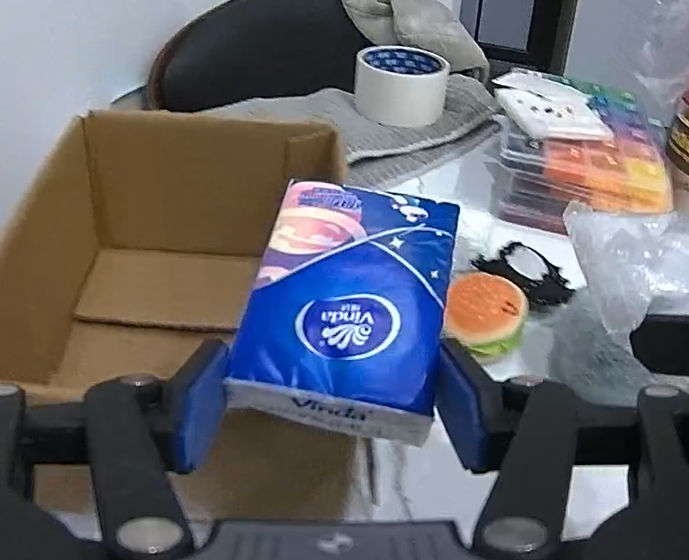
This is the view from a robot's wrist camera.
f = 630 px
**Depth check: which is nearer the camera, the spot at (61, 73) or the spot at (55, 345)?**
the spot at (55, 345)

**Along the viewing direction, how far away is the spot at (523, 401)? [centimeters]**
10.8 cm

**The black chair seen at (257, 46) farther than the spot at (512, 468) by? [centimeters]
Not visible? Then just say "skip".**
84.3 cm

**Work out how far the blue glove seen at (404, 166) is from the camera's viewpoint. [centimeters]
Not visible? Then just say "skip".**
skip

